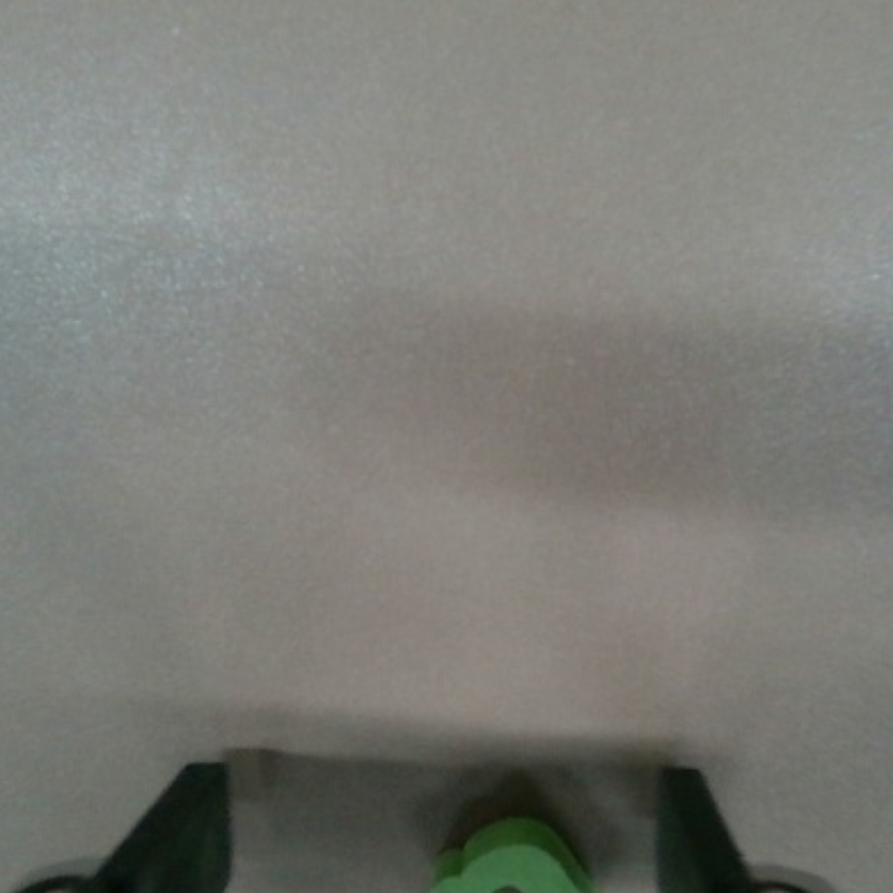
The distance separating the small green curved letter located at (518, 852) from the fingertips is 23 mm.
